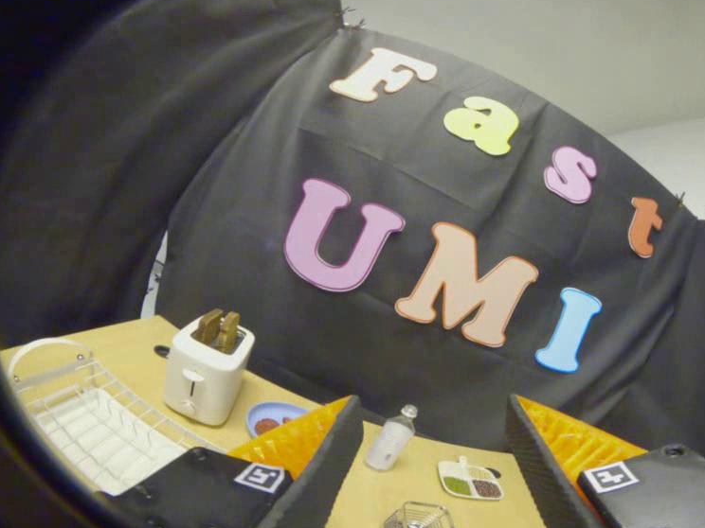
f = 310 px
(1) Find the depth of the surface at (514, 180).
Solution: It's about 87.1 centimetres away.
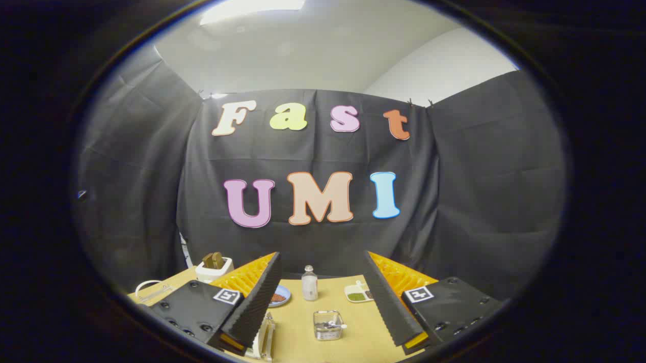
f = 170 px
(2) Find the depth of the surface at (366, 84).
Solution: It's about 246.1 centimetres away.
